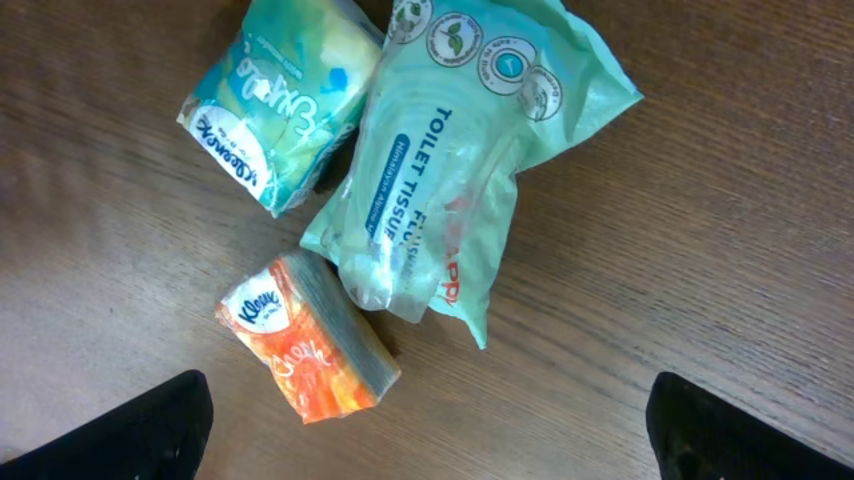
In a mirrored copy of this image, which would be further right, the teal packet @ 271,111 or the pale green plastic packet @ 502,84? The teal packet.
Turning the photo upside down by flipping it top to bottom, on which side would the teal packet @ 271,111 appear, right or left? Left.
